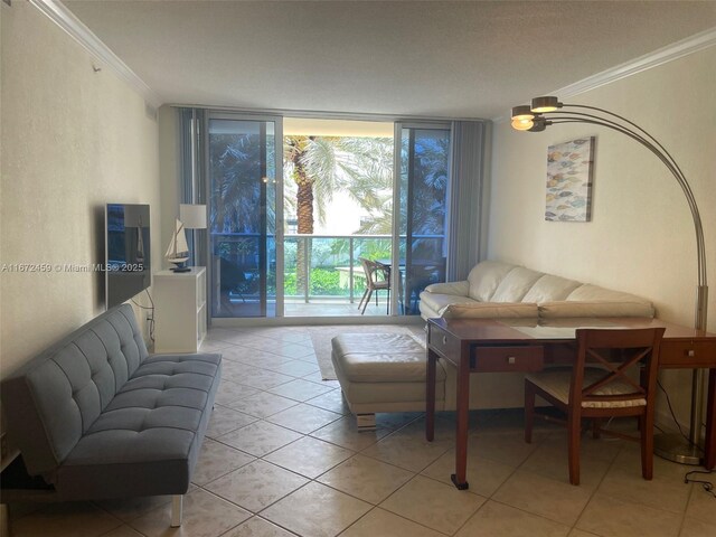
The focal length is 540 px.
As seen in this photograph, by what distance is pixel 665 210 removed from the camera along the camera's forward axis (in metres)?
3.53

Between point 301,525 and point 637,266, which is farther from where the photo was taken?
point 637,266

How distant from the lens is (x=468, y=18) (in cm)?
308

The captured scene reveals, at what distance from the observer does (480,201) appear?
6.48 m

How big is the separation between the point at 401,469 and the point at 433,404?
1.59ft

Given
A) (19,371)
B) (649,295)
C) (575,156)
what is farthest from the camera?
(575,156)

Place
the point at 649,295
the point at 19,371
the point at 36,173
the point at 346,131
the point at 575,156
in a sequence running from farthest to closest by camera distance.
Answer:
1. the point at 346,131
2. the point at 575,156
3. the point at 649,295
4. the point at 36,173
5. the point at 19,371

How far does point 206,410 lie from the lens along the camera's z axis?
9.15ft

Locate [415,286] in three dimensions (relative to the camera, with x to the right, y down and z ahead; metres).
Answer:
(0.70, 0.23, 6.54)

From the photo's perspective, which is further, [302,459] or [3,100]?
[302,459]

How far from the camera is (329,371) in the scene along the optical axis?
14.7 ft

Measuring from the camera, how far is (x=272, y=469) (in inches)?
111

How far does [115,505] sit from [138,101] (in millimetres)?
3670

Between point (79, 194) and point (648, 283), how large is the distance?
3.80 metres

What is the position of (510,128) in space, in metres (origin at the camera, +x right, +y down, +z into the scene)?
(1.68, -1.55, 5.89)

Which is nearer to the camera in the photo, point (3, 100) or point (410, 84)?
point (3, 100)

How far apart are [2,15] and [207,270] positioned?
3770 mm

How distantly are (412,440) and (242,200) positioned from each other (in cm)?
376

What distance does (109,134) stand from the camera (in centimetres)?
400

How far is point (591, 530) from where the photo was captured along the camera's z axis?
2.31 metres

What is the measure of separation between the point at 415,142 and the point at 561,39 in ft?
9.81

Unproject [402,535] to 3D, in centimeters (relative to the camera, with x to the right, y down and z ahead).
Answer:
(19, 113, 226)

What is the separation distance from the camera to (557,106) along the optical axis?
3.02 metres
